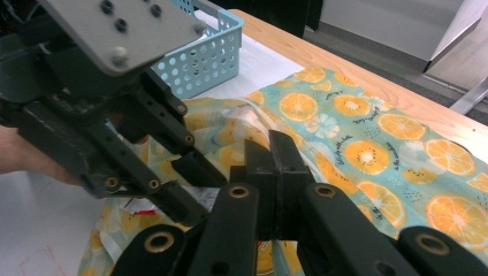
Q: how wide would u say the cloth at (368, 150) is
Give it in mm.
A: approx. 45 mm
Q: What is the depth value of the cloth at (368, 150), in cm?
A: approx. 28.2 cm
